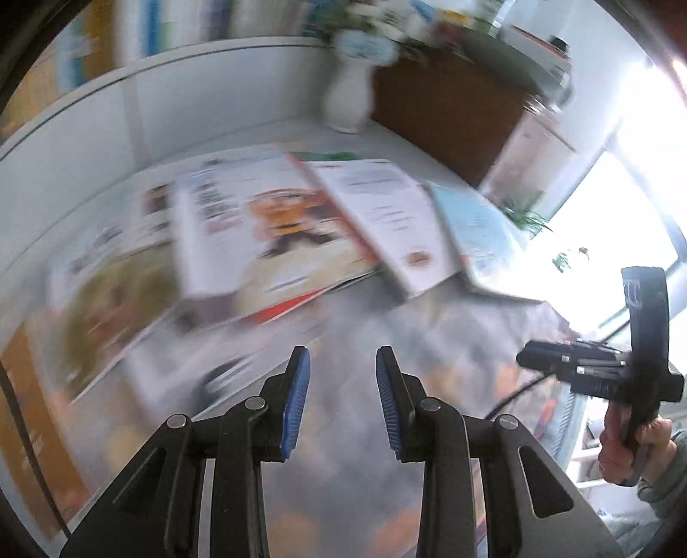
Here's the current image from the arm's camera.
(1) In terms of distance from the camera, does the spot at pixel (x=328, y=405) exceed the spot at pixel (x=564, y=253)?
Solution: No
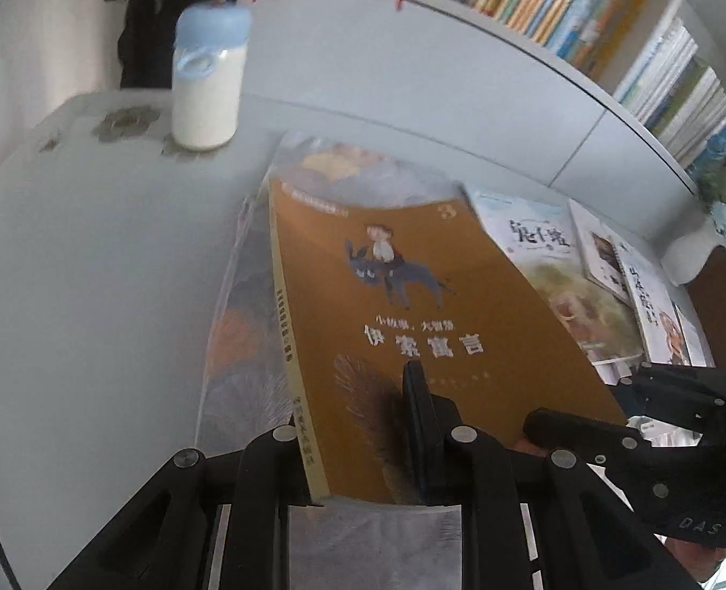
(2) In terms of distance from the camera, does the white shelf at pixel (x=484, y=38) exceed the brown book at pixel (x=430, y=304)?
Solution: Yes
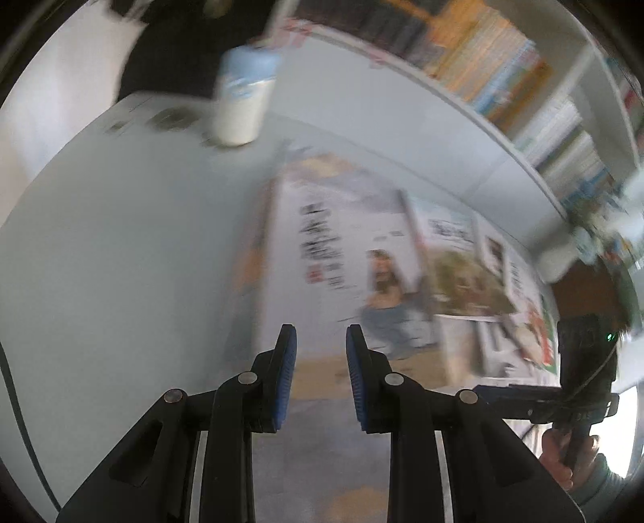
(3) In terms of distance from the camera, does the white bottle at pixel (x=241, y=96) exceed the spot at pixel (x=439, y=279)?
Solution: No
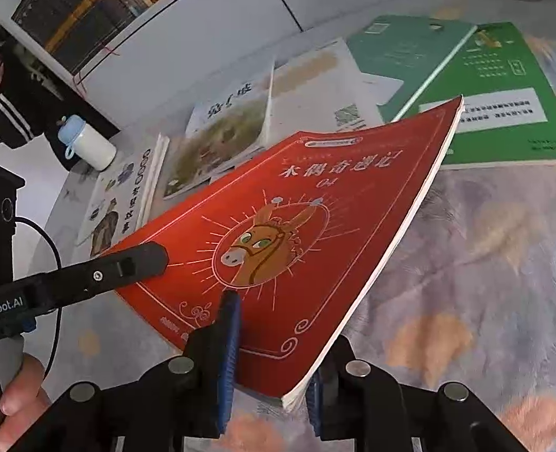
(4) In terms of distance from the camera, does the spot at pixel (x=318, y=25) exceed the bottle at pixel (x=88, y=143)?
Solution: No
